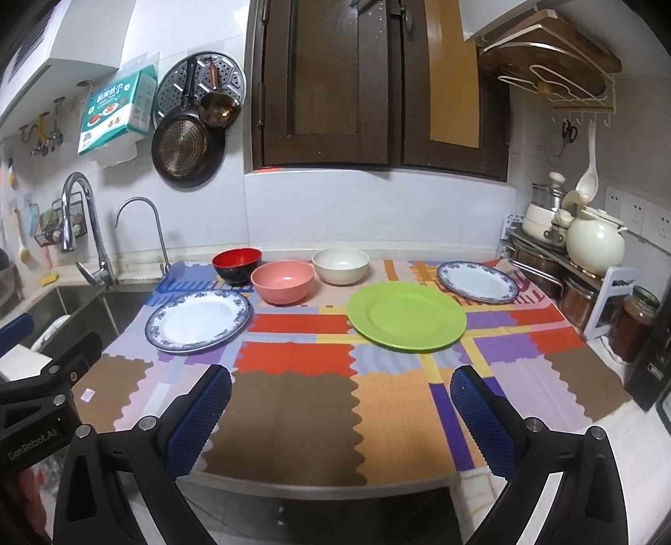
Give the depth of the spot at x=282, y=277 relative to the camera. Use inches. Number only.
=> 21.7
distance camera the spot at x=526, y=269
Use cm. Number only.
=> 50.3
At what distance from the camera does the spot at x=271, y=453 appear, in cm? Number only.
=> 22.4
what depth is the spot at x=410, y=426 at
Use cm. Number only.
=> 25.5
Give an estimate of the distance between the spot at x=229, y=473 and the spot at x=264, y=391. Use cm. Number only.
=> 12.2
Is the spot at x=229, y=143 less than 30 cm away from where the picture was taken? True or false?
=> False.
